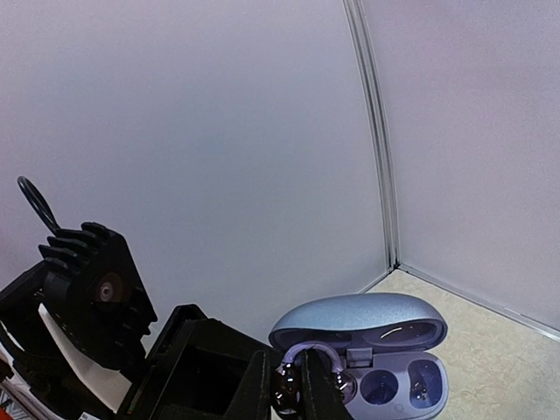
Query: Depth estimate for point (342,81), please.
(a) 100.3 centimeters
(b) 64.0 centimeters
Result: (b) 64.0 centimeters
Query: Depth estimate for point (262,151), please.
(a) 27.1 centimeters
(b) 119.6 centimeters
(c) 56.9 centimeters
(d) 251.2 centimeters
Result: (c) 56.9 centimeters
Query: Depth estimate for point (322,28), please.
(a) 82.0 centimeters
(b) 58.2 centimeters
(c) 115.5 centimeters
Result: (b) 58.2 centimeters
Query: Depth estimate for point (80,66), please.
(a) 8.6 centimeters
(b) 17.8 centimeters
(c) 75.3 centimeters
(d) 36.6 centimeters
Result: (d) 36.6 centimeters
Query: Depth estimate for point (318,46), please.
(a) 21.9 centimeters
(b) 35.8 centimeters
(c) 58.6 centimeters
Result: (c) 58.6 centimeters
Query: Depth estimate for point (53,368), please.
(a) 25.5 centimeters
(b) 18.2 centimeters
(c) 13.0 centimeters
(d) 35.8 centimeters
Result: (c) 13.0 centimeters
